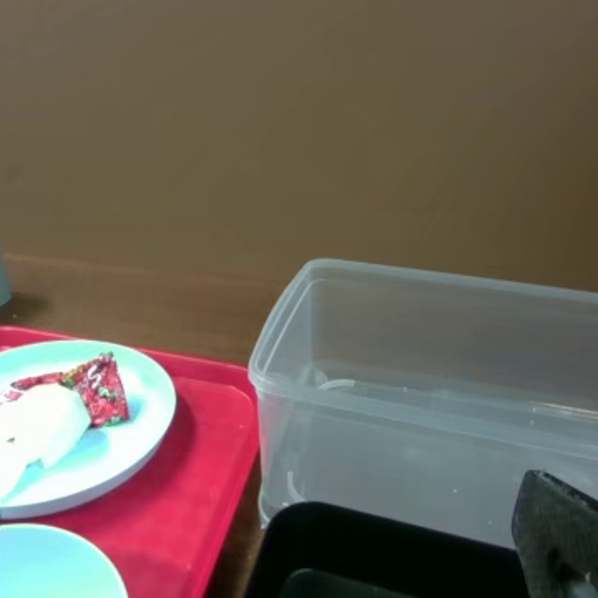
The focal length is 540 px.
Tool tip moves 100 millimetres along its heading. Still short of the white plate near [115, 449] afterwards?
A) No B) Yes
B)

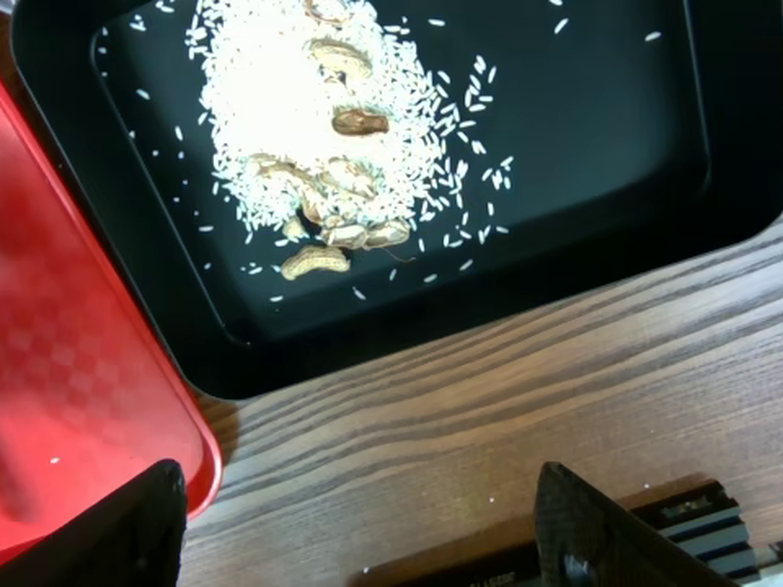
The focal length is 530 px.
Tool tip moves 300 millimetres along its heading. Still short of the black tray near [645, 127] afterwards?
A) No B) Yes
A)

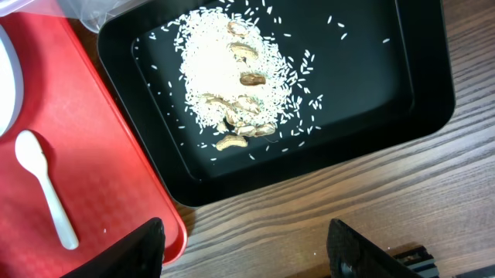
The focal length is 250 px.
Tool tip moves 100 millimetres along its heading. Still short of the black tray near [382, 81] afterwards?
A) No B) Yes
B)

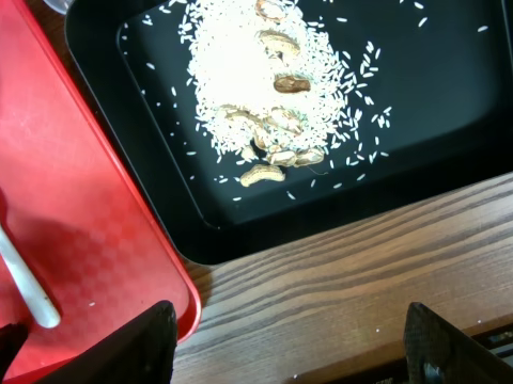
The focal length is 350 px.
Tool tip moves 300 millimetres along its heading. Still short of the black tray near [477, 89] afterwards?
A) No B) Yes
A)

